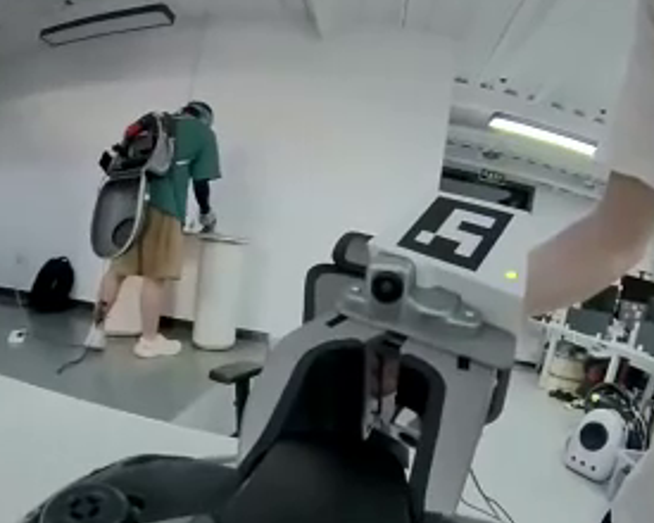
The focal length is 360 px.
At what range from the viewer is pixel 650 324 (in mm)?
2168

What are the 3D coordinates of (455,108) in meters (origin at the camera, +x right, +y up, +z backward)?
(1.232, 1.529, -3.423)

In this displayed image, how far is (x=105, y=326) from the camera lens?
2.169m

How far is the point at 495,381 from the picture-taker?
163 mm

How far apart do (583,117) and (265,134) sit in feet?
9.966

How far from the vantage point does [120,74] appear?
277.5cm

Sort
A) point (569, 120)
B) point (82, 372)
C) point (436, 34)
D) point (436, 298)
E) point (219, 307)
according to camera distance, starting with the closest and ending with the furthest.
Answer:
1. point (436, 298)
2. point (82, 372)
3. point (219, 307)
4. point (436, 34)
5. point (569, 120)

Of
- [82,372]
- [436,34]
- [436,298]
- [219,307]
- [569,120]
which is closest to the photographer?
[436,298]

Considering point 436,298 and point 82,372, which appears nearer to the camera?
point 436,298

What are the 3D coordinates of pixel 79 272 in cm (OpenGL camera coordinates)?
(-213.9, -0.9, -277.8)

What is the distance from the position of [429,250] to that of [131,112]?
129.90 inches

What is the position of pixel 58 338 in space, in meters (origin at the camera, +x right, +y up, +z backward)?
(-1.735, -0.422, -1.949)

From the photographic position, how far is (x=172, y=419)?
49.65 inches

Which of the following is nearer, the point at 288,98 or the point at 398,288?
the point at 398,288

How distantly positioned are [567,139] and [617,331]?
1.751 meters

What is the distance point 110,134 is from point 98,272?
3.824 ft

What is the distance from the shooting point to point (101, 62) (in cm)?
278.9

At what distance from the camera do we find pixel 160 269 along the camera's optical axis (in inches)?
74.67

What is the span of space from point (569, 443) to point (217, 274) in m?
2.433

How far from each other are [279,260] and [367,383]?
2.490m

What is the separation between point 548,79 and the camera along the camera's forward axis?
9.146 ft

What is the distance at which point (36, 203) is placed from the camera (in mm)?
2817

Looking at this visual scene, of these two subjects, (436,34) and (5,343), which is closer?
(5,343)
